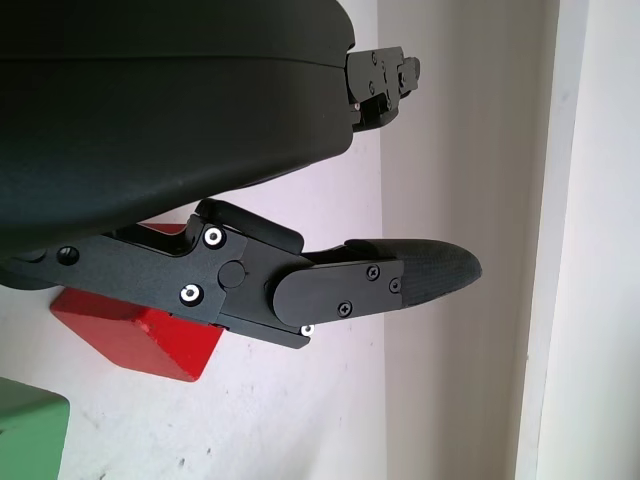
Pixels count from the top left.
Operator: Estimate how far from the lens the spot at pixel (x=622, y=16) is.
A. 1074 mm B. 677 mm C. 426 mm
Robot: C.
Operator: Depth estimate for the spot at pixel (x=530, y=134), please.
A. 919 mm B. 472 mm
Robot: B.
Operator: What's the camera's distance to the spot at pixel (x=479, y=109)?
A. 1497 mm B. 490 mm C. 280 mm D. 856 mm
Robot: B.
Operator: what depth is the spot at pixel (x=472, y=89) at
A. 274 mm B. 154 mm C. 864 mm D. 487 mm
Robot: D.
